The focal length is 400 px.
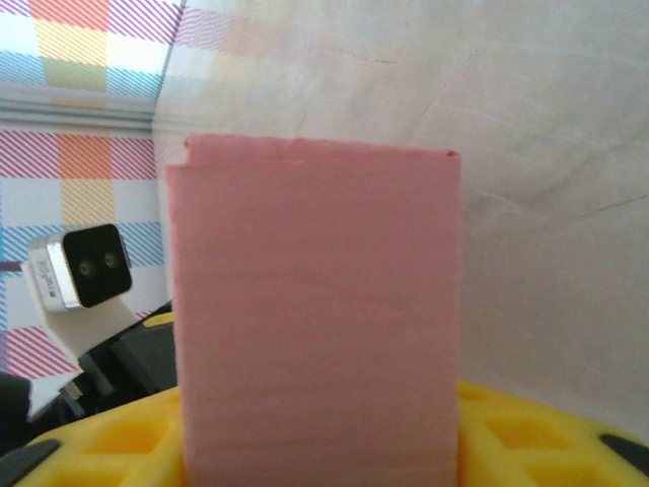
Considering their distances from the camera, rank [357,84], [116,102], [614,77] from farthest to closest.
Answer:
[116,102] → [357,84] → [614,77]

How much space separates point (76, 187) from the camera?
737 millimetres

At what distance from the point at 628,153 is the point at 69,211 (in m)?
0.826

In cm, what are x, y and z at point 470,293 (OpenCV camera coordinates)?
(5.3, 1.7, 14.1)

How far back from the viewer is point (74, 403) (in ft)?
0.627

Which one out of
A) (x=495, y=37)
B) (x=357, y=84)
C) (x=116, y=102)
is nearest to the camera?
(x=495, y=37)

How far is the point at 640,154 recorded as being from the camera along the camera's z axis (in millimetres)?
95

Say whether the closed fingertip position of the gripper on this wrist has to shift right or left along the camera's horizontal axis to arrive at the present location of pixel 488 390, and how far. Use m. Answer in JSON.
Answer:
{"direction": "right", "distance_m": 0.032}

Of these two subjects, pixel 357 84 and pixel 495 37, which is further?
pixel 357 84

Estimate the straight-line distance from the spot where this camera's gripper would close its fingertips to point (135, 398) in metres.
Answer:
0.145

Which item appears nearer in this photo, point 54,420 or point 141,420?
point 141,420

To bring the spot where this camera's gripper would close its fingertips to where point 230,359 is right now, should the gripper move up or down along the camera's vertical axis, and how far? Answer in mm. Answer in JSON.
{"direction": "up", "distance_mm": 18}

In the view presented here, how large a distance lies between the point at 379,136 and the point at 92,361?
173mm

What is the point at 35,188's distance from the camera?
0.705 metres

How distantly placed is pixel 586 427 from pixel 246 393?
0.056 meters

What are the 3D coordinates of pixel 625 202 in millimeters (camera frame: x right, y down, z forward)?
(76, -11, 98)

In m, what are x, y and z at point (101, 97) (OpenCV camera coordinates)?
(-0.391, -0.264, 0.709)

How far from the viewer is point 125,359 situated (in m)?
0.195

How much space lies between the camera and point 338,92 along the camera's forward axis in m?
0.205

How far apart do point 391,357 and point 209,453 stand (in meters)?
0.032

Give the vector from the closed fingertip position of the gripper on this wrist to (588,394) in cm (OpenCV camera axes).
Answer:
(7.2, 0.6, 1.5)

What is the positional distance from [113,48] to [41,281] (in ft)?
1.670

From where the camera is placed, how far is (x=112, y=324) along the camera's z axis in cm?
22.5

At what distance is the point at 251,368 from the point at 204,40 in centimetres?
43.8

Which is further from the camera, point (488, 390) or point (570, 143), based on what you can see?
point (570, 143)

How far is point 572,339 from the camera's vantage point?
111 millimetres

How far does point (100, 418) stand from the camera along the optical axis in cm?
7.0
